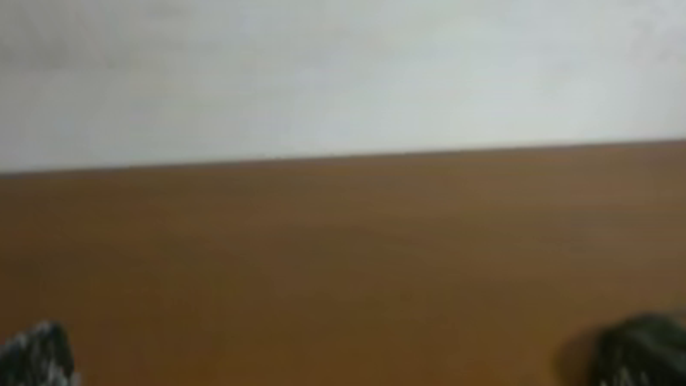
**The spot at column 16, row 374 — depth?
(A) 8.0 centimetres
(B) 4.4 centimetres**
(A) 8.0 centimetres

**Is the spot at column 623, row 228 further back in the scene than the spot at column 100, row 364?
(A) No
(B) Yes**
(B) Yes

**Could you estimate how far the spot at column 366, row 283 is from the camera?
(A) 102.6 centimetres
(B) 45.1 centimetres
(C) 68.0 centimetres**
(B) 45.1 centimetres

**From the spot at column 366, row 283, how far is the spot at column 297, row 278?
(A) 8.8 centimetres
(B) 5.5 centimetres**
(B) 5.5 centimetres

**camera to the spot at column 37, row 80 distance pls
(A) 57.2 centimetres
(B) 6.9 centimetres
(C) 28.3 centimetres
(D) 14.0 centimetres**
(A) 57.2 centimetres

